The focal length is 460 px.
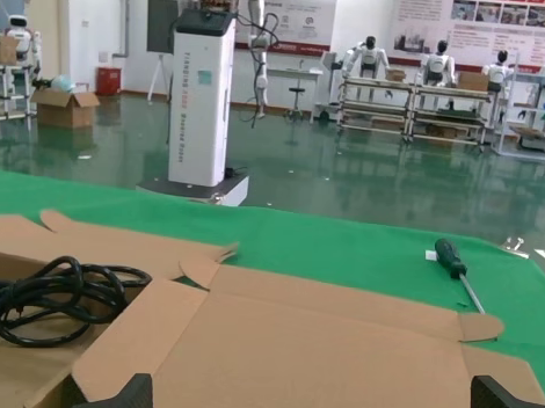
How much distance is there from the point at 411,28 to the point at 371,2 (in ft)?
2.17

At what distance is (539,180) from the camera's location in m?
4.74

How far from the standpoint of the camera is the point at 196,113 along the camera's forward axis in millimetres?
2520

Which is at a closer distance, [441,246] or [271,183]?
[441,246]

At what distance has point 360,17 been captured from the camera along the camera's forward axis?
20.959 ft

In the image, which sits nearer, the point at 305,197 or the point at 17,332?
the point at 17,332

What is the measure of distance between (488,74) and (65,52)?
5.78 metres

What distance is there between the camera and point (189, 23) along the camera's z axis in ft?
7.96

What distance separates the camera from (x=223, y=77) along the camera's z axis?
249.0 cm

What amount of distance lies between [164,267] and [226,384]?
0.714 ft

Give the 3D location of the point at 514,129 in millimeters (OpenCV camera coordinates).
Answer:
(3072, -951, 5693)

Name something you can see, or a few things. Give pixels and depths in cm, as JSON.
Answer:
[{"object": "broad lid panel", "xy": [311, 369], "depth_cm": 34.5}]

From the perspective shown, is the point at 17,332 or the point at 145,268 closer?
the point at 17,332

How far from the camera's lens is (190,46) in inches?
95.95

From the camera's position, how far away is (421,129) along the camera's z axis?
614.5 cm

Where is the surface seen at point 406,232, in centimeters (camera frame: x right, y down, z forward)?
(23.0, 4.9, 77.9)

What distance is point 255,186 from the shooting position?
373.9 centimetres

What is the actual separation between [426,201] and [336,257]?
333.8 centimetres
